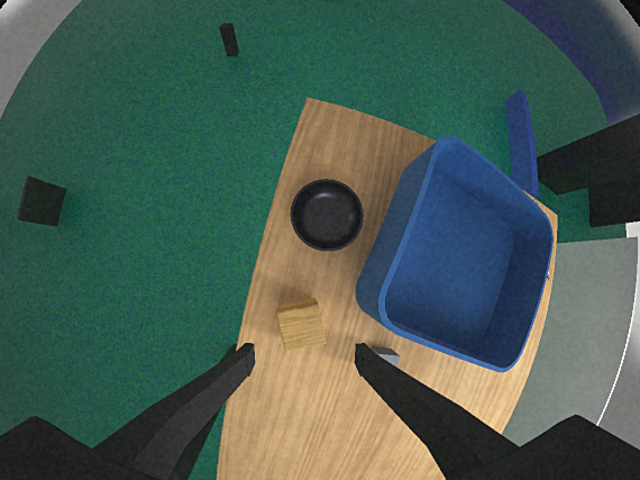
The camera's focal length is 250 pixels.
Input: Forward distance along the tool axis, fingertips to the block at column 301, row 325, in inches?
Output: 4.5
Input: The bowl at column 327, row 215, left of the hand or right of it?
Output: right
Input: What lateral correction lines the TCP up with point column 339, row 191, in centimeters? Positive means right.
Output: +4.0
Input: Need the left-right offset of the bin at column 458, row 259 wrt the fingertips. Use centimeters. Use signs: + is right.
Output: +21.1
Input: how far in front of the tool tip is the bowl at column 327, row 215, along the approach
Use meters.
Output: 0.159
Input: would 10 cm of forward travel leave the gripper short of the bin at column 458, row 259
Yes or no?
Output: Yes
